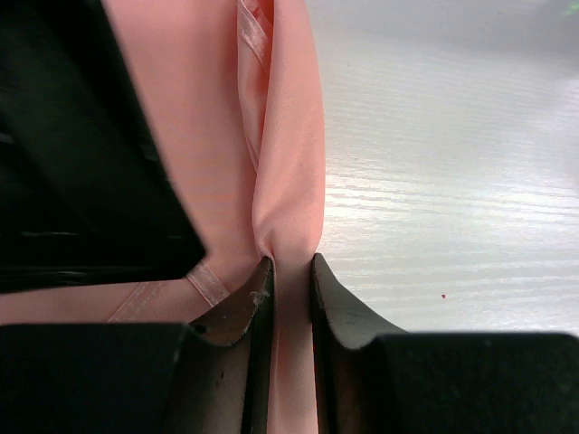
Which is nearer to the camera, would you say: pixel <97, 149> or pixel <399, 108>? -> Pixel <97, 149>
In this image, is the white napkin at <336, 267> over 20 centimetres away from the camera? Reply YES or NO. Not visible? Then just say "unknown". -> unknown
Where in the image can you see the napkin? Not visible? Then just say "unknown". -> <208, 136>
